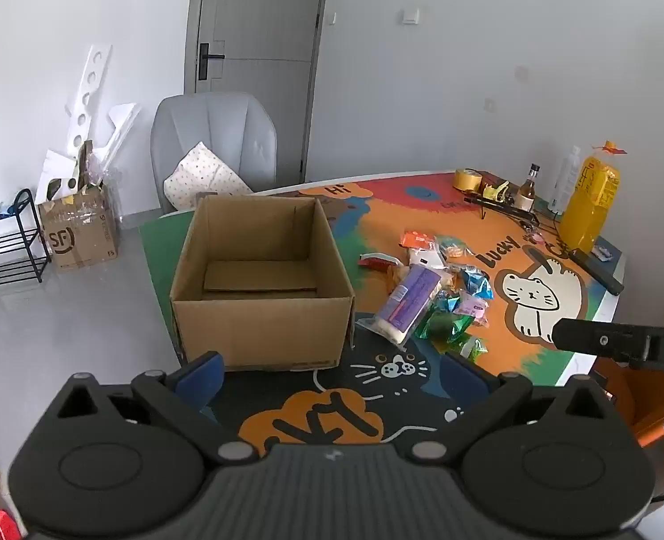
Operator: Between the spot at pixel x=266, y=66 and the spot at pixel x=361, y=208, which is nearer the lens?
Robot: spot at pixel x=361, y=208
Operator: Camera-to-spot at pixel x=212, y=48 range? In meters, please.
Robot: 1.49
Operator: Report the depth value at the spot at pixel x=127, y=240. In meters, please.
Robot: 1.69
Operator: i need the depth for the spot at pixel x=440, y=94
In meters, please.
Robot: 1.24
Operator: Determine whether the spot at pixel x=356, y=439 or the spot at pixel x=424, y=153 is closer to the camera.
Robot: spot at pixel x=356, y=439
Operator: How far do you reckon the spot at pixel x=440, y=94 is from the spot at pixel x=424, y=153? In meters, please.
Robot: 0.29
